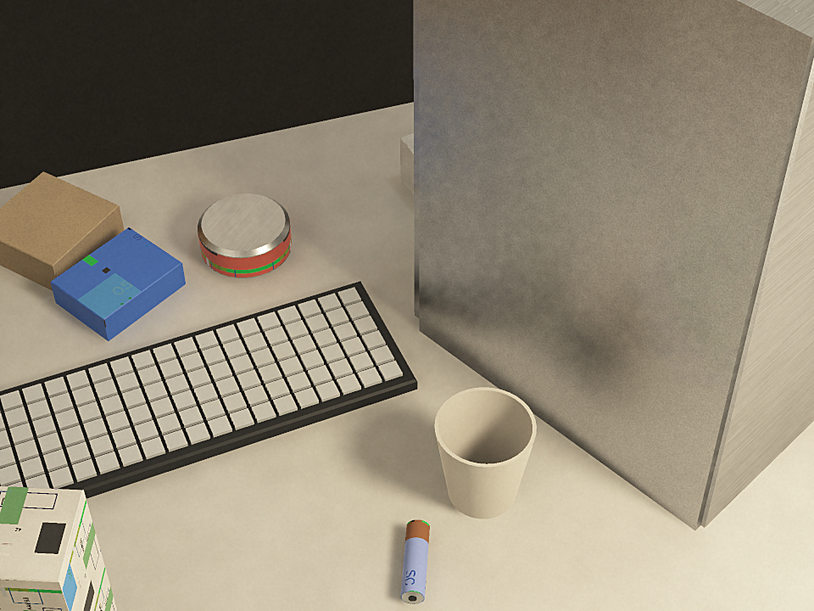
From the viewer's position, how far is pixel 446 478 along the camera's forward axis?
1144mm

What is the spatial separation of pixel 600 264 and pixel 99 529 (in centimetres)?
44.5

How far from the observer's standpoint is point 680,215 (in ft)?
3.161

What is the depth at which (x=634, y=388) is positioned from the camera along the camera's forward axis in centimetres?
110.6

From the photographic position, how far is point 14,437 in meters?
1.196

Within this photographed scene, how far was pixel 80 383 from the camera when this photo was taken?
1.235 meters

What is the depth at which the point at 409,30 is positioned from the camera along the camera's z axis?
6.216ft

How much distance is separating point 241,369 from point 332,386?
81 mm

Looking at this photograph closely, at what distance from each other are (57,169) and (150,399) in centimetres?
73.5

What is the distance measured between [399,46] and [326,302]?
0.698 metres

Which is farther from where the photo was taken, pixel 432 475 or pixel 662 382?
pixel 432 475

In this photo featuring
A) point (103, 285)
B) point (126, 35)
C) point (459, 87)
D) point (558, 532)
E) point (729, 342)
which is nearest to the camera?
point (729, 342)

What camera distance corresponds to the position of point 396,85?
1.952 meters

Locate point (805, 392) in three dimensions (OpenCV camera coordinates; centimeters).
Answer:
(31.6, 6.9, 116.1)

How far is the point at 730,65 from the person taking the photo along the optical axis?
33.91 inches

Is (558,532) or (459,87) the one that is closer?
(459,87)

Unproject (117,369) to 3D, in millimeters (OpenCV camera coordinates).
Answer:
(-247, 55, 1246)

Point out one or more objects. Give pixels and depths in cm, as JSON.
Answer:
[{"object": "battery", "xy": [415, 562], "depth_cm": 110.9}, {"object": "box", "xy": [53, 228], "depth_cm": 133.6}]
